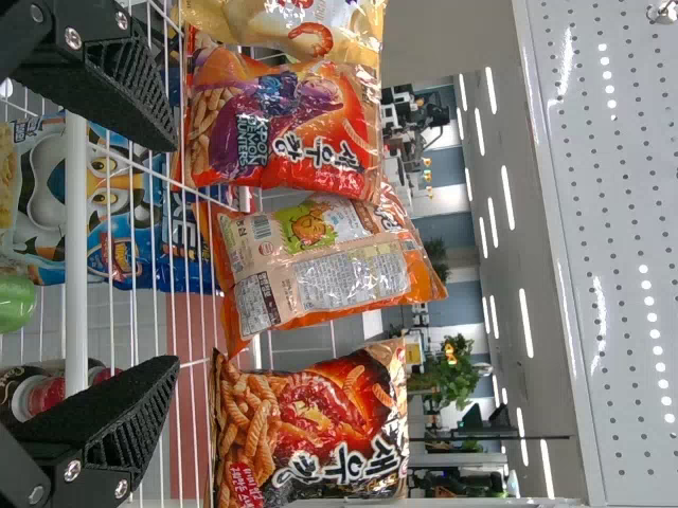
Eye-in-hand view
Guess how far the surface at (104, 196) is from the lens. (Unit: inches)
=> 17.7 inches
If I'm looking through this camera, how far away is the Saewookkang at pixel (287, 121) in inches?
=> 16.0 inches
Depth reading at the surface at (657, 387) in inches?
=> 14.8 inches
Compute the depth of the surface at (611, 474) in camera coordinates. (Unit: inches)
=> 14.7 inches
